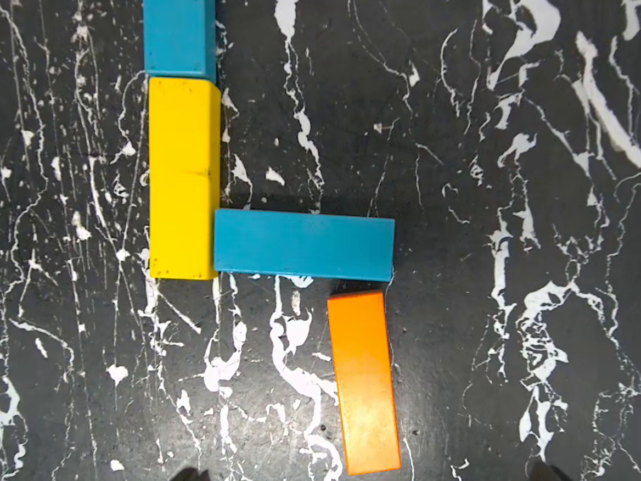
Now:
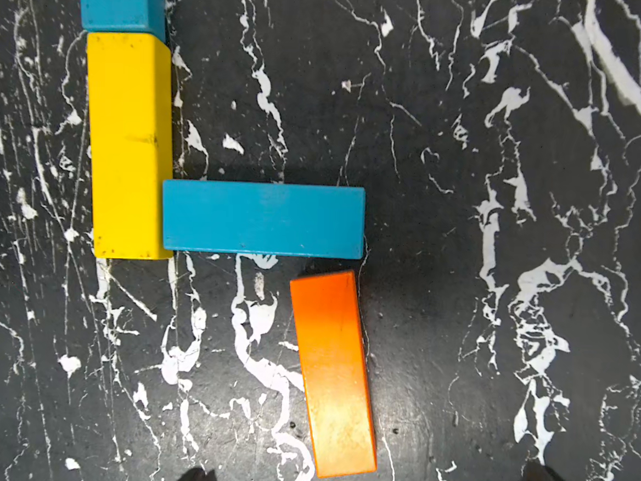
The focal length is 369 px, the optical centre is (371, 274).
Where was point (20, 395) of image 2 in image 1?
[68, 402]
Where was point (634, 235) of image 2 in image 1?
[623, 262]
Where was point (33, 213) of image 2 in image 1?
[87, 234]
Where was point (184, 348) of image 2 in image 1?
[225, 358]
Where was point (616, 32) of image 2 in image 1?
[609, 89]
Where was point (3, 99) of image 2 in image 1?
[62, 130]
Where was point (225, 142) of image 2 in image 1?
[268, 174]
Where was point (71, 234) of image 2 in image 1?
[122, 254]
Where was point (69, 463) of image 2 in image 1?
[114, 465]
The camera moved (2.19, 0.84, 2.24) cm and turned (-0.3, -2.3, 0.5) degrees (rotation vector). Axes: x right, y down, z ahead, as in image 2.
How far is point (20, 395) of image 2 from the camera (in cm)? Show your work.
Same point in image 1: (68, 402)
Lens distortion: small, but non-square pixels can throw off triangulation
Estimated depth ~ 19.2 cm
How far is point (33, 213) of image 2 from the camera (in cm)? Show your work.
Same point in image 1: (87, 234)
Lens distortion: small
Corrected for the turn = (87, 234) rotated by (0.3, 2.3, -0.5) degrees = (109, 236)
Shift in x = 109 - 33 = 76 px
Pixels from centre = 109 - 371 = -262 px
Depth = (focal length * move right - pixels from centre * move ahead) / shift = (369 * 2.19 - (-262) * 2.24) / 76 = (808.11 - (-586.88)) / 76 = 1394.99 / 76 = 18.4 cm
